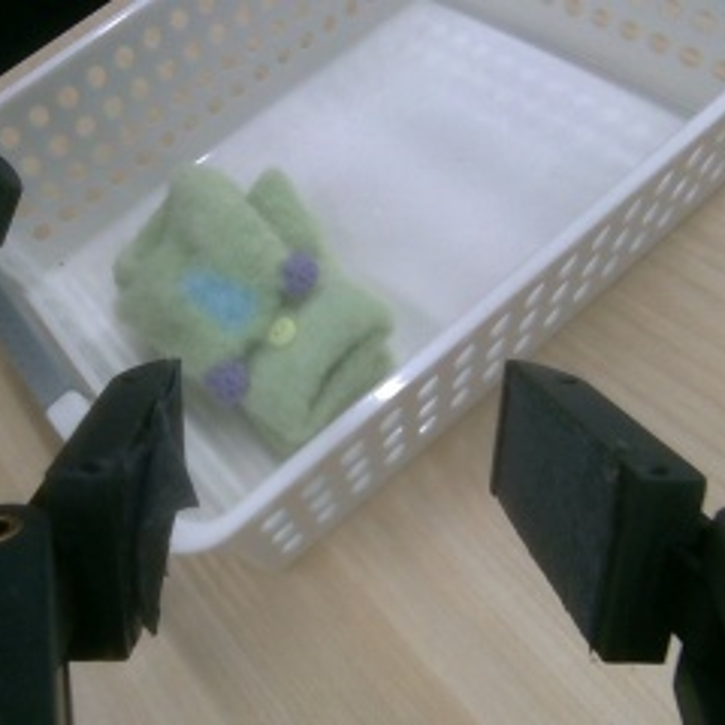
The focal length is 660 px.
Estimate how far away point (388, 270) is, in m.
0.28
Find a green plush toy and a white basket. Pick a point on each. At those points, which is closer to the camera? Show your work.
Green plush toy: pixel (243, 303), depth ≈ 22.8 cm
White basket: pixel (499, 137), depth ≈ 30.1 cm
Comparison: 22.8 < 30.1
Closer to the camera: green plush toy
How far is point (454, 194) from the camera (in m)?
0.29
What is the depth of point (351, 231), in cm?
29.5
